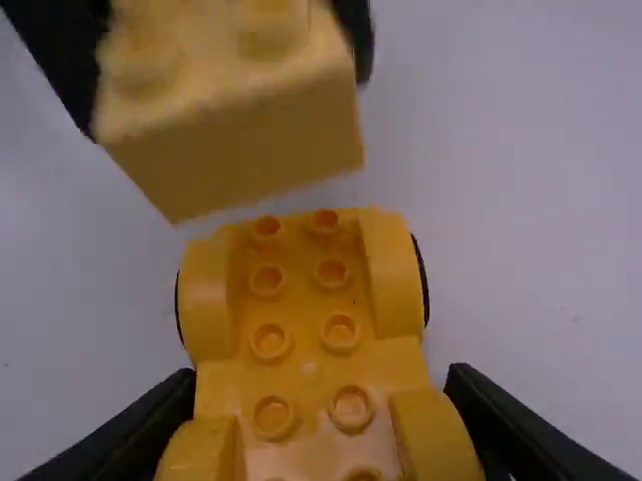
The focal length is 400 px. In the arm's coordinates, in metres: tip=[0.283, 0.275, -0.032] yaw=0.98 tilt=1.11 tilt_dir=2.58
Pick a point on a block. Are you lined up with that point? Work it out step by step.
Block: at (226, 104)
Going straight down, the gripper lands at: (325, 389)
Gap right in the image ≈ -0.006 m
Gap up in the image ≈ 0.009 m
Image right, in the arm's axes = (cos(yaw), sin(yaw)) = (cos(0.98), sin(0.98)) = (0.557, 0.830)
Image up, in the arm's axes = (-sin(yaw), cos(yaw)) = (-0.830, 0.557)
Move = gap right × image right + gap up × image up = -0.006 × (0.557, 0.830) + 0.009 × (-0.830, 0.557) = (-0.011, 0.000) m
Goal = tip + move = (0.283, 0.275) + (-0.011, 0.000) = (0.272, 0.275) m
Distance to move = √((-0.011)² + 0.000²) = 0.011 m
Lined up (within 0.02 m)? 0.011 < 0.02, so yes
